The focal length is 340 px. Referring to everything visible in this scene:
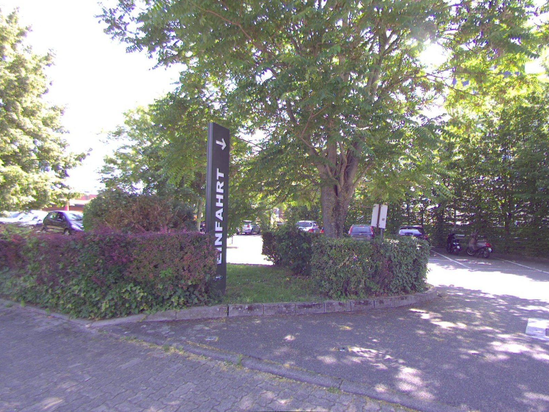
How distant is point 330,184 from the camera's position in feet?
25.1

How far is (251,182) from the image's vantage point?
8882mm

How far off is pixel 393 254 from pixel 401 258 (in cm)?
27

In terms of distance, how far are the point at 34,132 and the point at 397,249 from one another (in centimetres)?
1596

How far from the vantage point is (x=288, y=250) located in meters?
7.50

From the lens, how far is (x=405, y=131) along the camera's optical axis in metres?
5.77

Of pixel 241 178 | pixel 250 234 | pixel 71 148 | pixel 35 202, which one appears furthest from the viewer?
pixel 250 234

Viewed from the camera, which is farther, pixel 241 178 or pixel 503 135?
pixel 503 135

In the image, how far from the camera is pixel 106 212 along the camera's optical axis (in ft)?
17.1

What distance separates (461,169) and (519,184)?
102 inches

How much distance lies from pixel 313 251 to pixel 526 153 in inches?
531

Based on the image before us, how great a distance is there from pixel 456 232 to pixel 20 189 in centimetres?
2079

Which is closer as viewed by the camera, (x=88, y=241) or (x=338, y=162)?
(x=88, y=241)

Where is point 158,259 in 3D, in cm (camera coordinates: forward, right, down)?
(458, -154, 68)

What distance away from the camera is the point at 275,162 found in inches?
255

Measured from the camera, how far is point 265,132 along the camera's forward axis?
9.15 meters

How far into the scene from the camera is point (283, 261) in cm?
774

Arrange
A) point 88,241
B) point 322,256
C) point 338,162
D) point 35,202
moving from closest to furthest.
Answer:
point 88,241 < point 322,256 < point 338,162 < point 35,202

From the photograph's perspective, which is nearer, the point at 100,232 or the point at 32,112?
the point at 100,232

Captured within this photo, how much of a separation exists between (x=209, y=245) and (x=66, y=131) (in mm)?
14639

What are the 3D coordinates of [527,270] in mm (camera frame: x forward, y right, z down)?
(11553, 8970, 2178)

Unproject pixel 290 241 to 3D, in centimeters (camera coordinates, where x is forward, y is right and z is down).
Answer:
(764, 37, 77)

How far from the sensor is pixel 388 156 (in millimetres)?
6987
